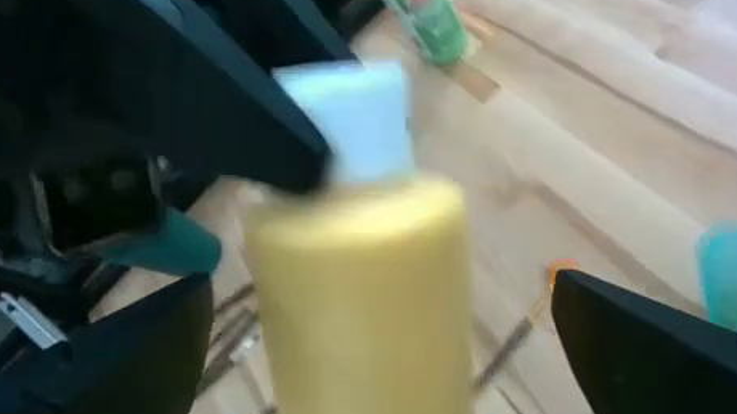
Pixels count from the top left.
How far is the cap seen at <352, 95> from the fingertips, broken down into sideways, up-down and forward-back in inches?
left: 0.4, then up: 1.6, then forward: 0.3
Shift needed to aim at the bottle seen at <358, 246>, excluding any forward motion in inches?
left: 0.3, then up: 0.6
